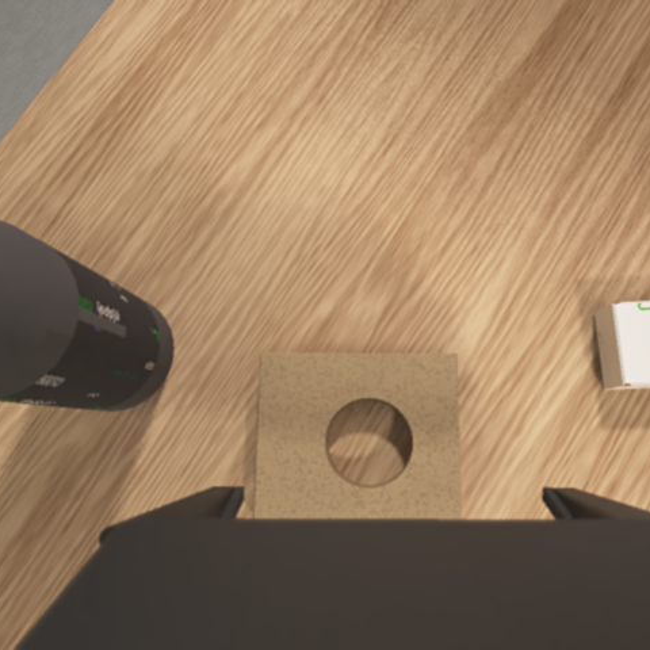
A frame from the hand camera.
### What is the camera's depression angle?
around 77 deg

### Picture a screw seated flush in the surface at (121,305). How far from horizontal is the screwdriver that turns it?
around 0 deg

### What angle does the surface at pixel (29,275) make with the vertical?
around 24 deg

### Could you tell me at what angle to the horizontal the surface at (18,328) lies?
around 66 deg

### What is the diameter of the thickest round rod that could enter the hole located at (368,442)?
around 3 centimetres

